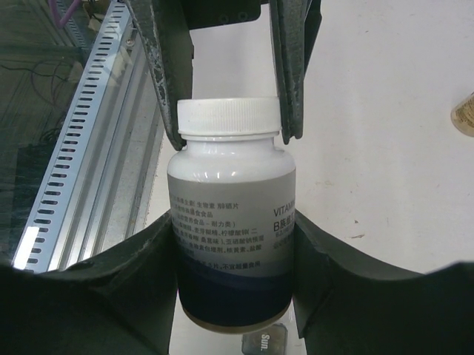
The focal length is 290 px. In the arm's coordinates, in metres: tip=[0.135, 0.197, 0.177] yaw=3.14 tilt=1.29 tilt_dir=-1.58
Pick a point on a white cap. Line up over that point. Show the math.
White cap: at (209, 117)
Where the gripper would land: (235, 213)
Error right in the picture ≈ -0.010 m
Error up in the picture ≈ 0.013 m
Picture right, in the arm's axes = (cos(yaw), sin(yaw)) = (cos(3.14), sin(3.14)) = (-1.000, 0.002)
Picture up, in the arm's axes = (-sin(yaw), cos(yaw)) = (-0.002, -1.000)
Move = error right * picture right + error up * picture up = -0.010 * (-1.000, 0.002) + 0.013 * (-0.002, -1.000) = (0.010, -0.013) m
Goal = tip + move = (0.135, 0.197) + (0.010, -0.013) = (0.145, 0.184) m
Length of the move = sqrt(0.010^2 + (-0.013)^2) = 0.016 m
Lined up already (within 0.02 m)? 0.016 < 0.02, so yes
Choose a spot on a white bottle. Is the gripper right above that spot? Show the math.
White bottle: at (231, 181)
Where the gripper would land: (235, 213)
Error right in the picture ≈ -0.002 m
Error up in the picture ≈ -0.006 m (as if seen from straight overhead; perspective puts the point's pixel above the landing spot)
Picture right, in the arm's axes = (cos(yaw), sin(yaw)) = (cos(3.14), sin(3.14)) = (-1.000, 0.002)
Picture up, in the arm's axes = (-sin(yaw), cos(yaw)) = (-0.002, -1.000)
Move = error right * picture right + error up * picture up = -0.002 * (-1.000, 0.002) + (-0.006) * (-0.002, -1.000) = (0.002, 0.006) m
Goal = tip + move = (0.135, 0.197) + (0.002, 0.006) = (0.137, 0.203) m
Length of the move = sqrt(0.002^2 + 0.006^2) = 0.006 m
Lined up (within 0.02 m)? 0.006 < 0.02, so yes
